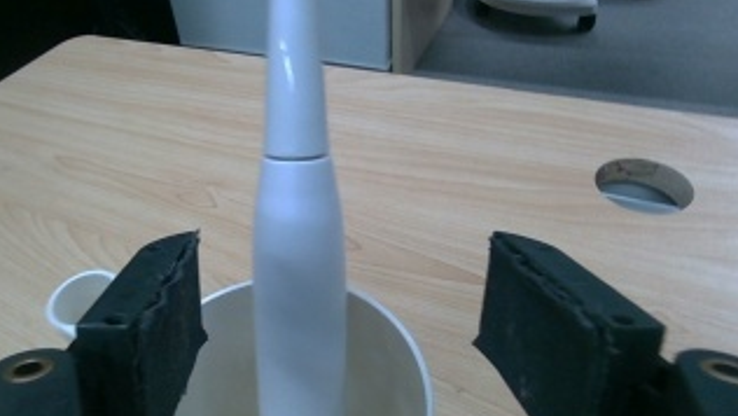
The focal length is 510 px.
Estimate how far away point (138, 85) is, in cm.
45.4
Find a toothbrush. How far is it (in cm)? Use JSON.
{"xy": [300, 248], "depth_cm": 11.3}
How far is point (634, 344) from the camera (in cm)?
6.6
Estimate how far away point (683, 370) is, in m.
0.062
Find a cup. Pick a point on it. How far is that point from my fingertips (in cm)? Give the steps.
Where the fingertips would meet: pixel (340, 265), depth ≈ 11.2 cm
Cup: pixel (80, 290), depth ≈ 15.6 cm
Forward = object depth − fingertip depth = 15.6 − 11.2 = 4.4 cm
Right of the fingertips ≈ -7.6 cm
Down from the fingertips ≈ 1.1 cm
Total distance = √(forward² + right² + down²) = √(4.4² + (-7.6)² + 1.1²) = 8.9 cm
